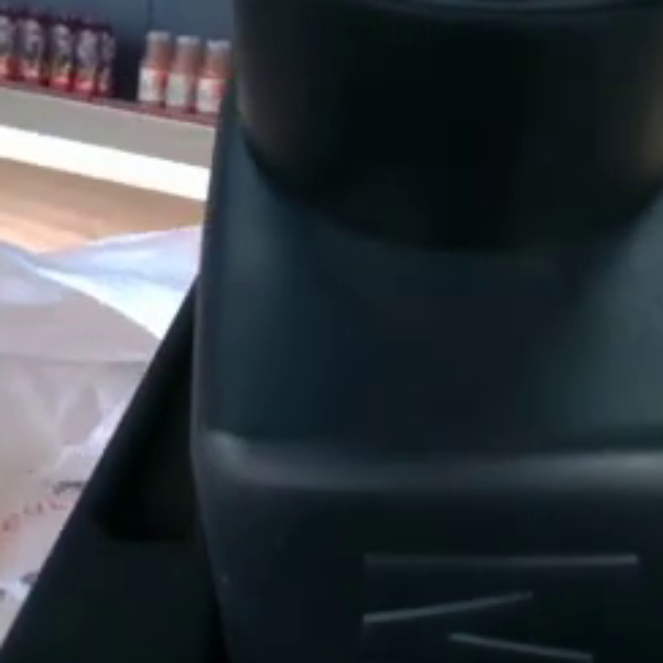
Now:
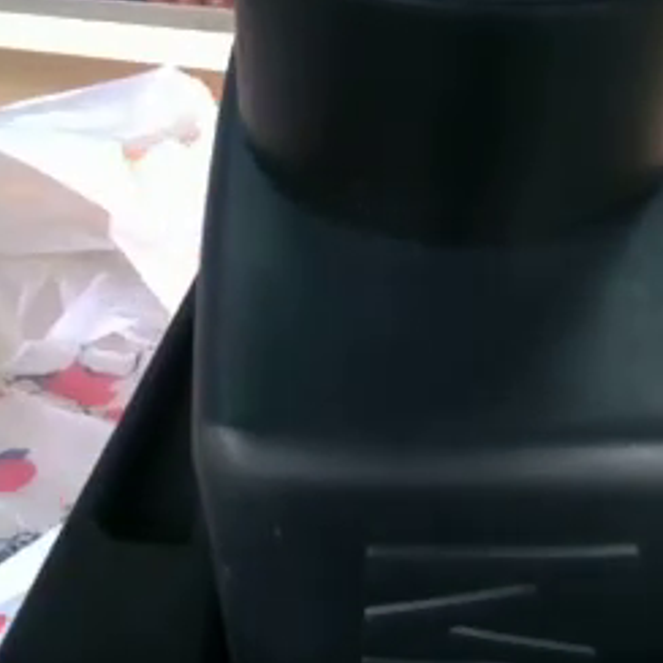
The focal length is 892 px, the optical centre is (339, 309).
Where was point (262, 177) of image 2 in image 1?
on the gripper
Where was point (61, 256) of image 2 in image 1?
[98, 364]
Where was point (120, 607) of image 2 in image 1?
on the gripper
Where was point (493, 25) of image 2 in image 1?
on the gripper
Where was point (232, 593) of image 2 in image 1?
on the gripper
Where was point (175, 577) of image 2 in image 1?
on the gripper
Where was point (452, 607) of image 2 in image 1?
on the gripper
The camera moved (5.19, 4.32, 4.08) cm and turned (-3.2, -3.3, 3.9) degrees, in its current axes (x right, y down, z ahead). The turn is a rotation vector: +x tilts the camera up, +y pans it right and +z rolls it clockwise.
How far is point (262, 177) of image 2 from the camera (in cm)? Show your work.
Match in image 1: it moves with the camera, so can't triangulate
Depth by eye ~ 6.8 cm
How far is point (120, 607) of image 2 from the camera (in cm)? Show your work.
Match in image 1: it moves with the camera, so can't triangulate
Depth by eye ~ 7.4 cm
